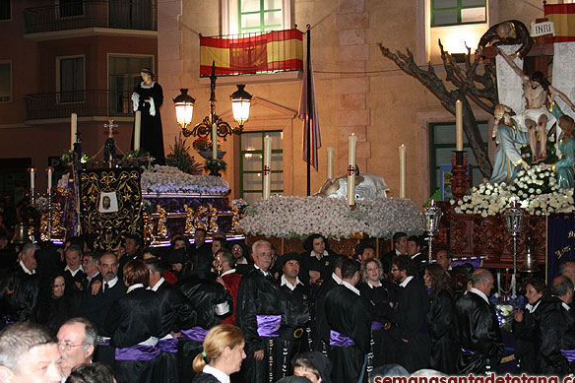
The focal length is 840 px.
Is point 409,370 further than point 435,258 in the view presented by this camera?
No

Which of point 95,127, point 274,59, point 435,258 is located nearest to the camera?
point 435,258

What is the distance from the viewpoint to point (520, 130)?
12540mm

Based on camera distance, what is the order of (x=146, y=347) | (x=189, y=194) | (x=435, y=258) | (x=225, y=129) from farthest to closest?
(x=225, y=129) → (x=189, y=194) → (x=435, y=258) → (x=146, y=347)

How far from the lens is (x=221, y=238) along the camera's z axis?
1157 cm

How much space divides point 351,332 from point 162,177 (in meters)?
6.53

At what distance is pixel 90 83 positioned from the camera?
29.0 metres

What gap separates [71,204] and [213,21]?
30.3 feet

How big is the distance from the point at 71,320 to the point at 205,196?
8.93 m

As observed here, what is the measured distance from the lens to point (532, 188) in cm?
1177

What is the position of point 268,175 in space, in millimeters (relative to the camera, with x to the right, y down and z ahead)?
(-301, -247, 13087)

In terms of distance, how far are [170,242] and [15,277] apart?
3.77 m

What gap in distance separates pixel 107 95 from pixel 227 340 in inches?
980

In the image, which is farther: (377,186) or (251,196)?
(251,196)

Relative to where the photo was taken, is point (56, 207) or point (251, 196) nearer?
point (56, 207)

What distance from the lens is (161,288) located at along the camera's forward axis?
24.6 ft

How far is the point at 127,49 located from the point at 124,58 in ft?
1.19

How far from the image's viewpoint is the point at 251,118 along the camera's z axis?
2070 centimetres

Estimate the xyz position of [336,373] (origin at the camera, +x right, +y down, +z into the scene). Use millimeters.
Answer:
(470, 1757, 8064)

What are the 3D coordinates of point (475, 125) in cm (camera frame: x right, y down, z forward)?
(378, -133, 1679)

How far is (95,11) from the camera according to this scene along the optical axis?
28.9 meters

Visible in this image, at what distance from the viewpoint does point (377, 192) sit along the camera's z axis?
14099mm

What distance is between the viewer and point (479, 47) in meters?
13.3
